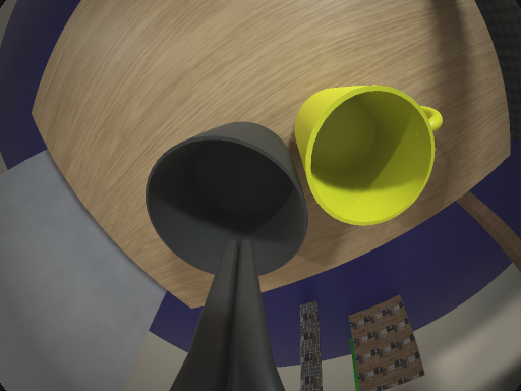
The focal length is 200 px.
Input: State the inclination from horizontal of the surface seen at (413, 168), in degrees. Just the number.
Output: 90
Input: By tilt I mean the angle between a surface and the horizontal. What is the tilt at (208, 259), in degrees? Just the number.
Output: 88
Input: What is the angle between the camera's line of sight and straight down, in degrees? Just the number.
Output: 29
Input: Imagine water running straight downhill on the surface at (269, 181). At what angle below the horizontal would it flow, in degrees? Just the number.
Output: 0
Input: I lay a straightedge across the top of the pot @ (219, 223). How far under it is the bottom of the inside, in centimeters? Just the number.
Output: 9.1
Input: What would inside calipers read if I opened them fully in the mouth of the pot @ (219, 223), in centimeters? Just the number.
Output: 11.9
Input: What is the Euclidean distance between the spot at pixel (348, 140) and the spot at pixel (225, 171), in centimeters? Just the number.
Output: 13.7
